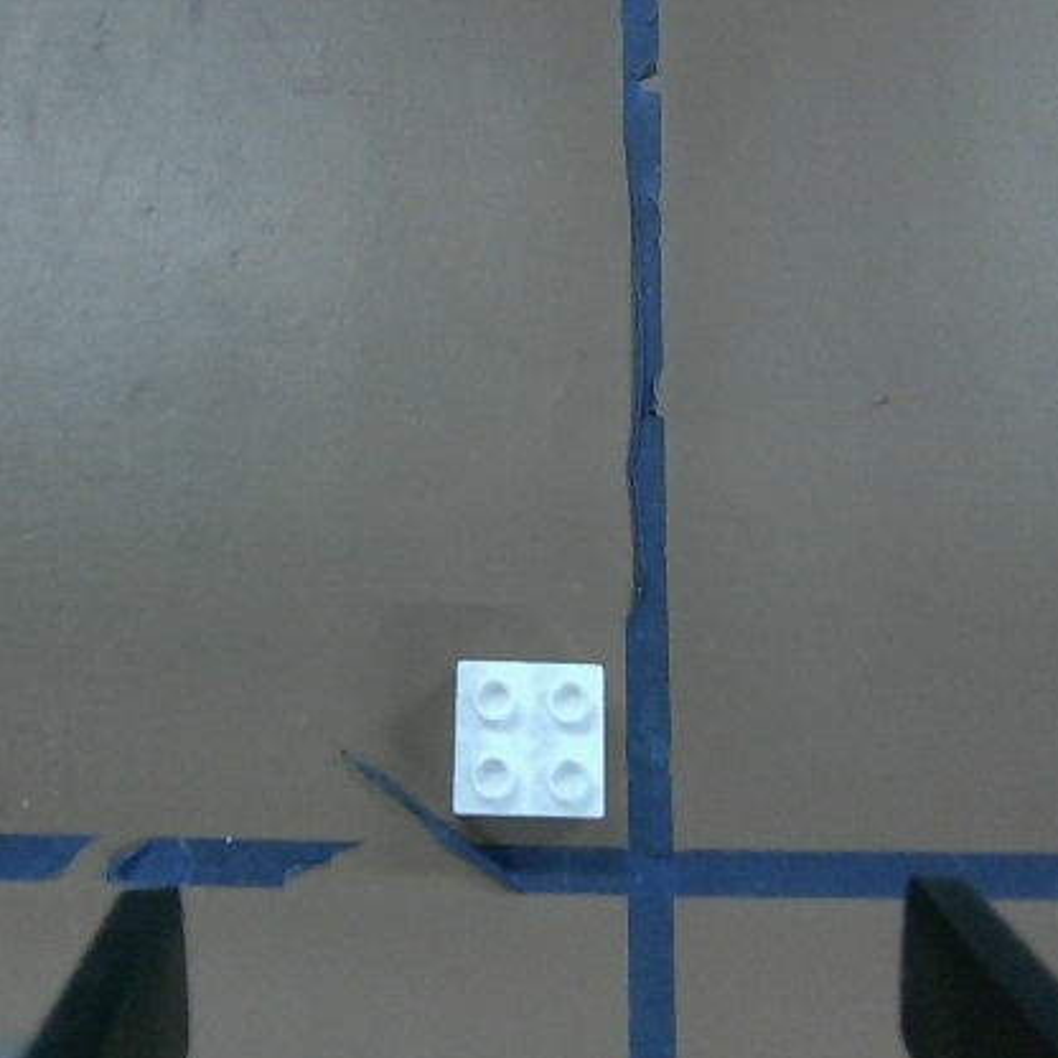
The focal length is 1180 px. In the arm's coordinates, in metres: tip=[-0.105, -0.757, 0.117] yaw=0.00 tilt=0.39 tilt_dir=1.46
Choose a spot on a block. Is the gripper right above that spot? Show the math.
Block: pixel (527, 715)
Going straight down, the gripper lands at: (486, 876)
Gap right in the image ≈ 0.009 m
Gap up in the image ≈ 0.033 m
Image right, in the arm's axes = (cos(yaw), sin(yaw)) = (cos(0.00), sin(0.00)) = (1.000, 0.000)
Image up, in the arm's axes = (-sin(yaw), cos(yaw)) = (0.000, 1.000)
Move = gap right * image right + gap up * image up = 0.009 * (1.000, 0.000) + 0.033 * (0.000, 1.000) = (0.009, 0.033) m
Goal = tip + move = (-0.105, -0.757) + (0.009, 0.033) = (-0.096, -0.724) m
Length of the move = sqrt(0.009^2 + 0.033^2) = 0.034 m
Lined up (within 0.02 m)? 0.034 >= 0.02, so no
